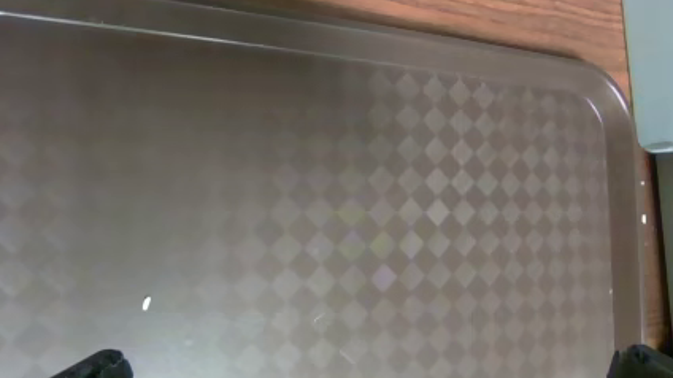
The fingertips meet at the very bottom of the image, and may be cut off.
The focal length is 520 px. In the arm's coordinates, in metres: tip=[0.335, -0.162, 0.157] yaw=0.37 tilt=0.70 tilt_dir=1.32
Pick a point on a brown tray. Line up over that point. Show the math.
Brown tray: pixel (349, 185)
Going straight down, the gripper lands at: (212, 293)
Offset right in the picture ≈ 0.069 m
Offset up in the picture ≈ 0.055 m
Picture right, in the arm's axes = (cos(yaw), sin(yaw)) = (cos(0.37), sin(0.37)) = (0.932, 0.362)
Picture up, in the arm's axes = (-sin(yaw), cos(yaw)) = (-0.362, 0.932)
Move = offset right · picture right + offset up · picture up = 0.069 · (0.932, 0.362) + 0.055 · (-0.362, 0.932) = (0.044, 0.076) m
Target = tip + move = (0.335, -0.162) + (0.044, 0.076) = (0.379, -0.086) m
Length of the move = √(0.044² + 0.076²) = 0.088 m
Lined up before moving (within 0.02 m)? 0.088 ≥ 0.02, so no
